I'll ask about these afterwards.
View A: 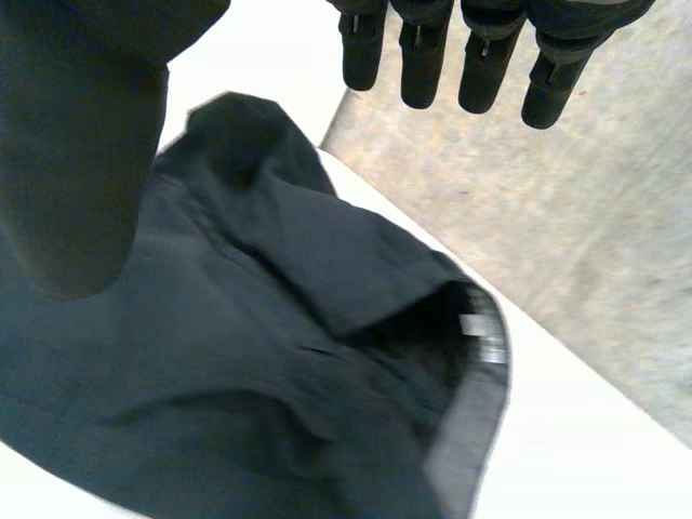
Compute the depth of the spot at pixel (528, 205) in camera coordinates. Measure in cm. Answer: 66.6 centimeters.
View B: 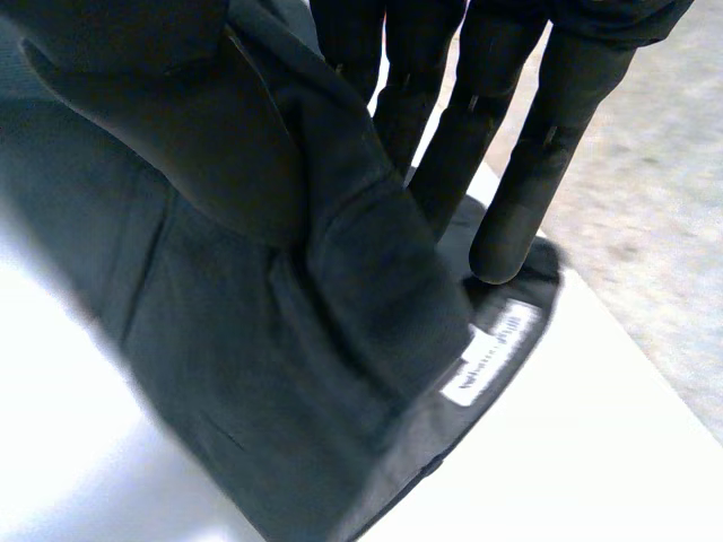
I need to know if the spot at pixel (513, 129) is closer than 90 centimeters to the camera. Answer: Yes.
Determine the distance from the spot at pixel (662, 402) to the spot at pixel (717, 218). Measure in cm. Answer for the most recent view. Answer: 23.7 centimeters.
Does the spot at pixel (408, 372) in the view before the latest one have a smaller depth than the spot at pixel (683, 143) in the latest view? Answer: Yes.
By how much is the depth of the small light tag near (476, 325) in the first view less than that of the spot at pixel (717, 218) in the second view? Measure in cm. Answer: 14.5 centimeters.
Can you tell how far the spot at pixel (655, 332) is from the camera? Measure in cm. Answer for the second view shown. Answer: 58.9 centimeters.
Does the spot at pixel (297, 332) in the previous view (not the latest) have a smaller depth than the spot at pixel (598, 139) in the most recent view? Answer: Yes.
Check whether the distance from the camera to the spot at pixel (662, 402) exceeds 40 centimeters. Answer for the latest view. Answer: Yes.
